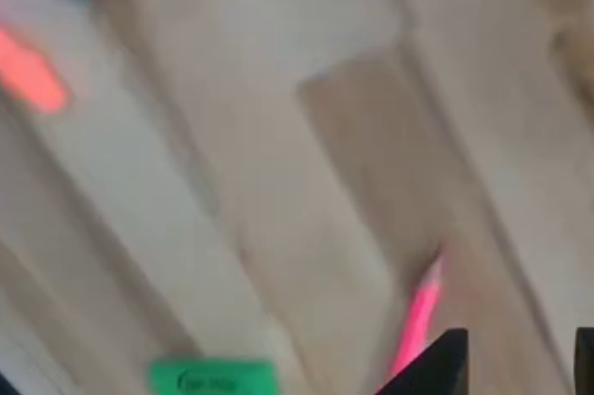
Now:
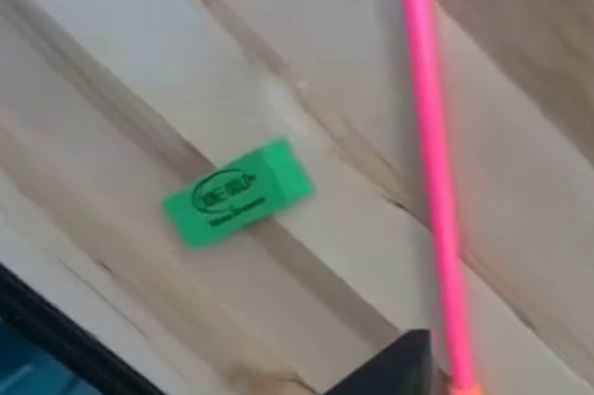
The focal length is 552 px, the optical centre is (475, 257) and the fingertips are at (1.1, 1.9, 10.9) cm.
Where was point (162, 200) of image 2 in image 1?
[147, 361]
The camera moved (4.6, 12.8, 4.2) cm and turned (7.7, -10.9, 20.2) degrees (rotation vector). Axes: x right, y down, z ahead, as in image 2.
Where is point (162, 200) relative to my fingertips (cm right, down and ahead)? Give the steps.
Match in image 1: (147, 361)
Lens distortion: small
Without the rotation = (147, 361) rotated by (-7.7, 10.9, -20.2) degrees = (328, 514)
Shift in y = 514 − 200 = 314 px
Pixels from centre = 514 − 257 = 257 px
Depth = (focal length × move down − pixels from centre × move ahead) / shift = (552 × 12.8 − 257 × 4.2) / 314 = (7065.6 − 1079.4) / 314 = 5986.2 / 314 = 19.1 cm
Right of the camera = (x − centre x) × depth / focal length = (162 − 475) × 19.1 / 552 = -10.8 cm
Down from the camera = (y − centre y) × depth / focal length = (200 − 257) × 19.1 / 552 = -2.0 cm
From the fingertips = (right, down, depth) − fingertips = (-10.8, -2.0, 19.1) − (1.1, 1.9, 10.9) = (-11.9, -3.9, 8.2) cm
Would closing now pinch that exact spot? no
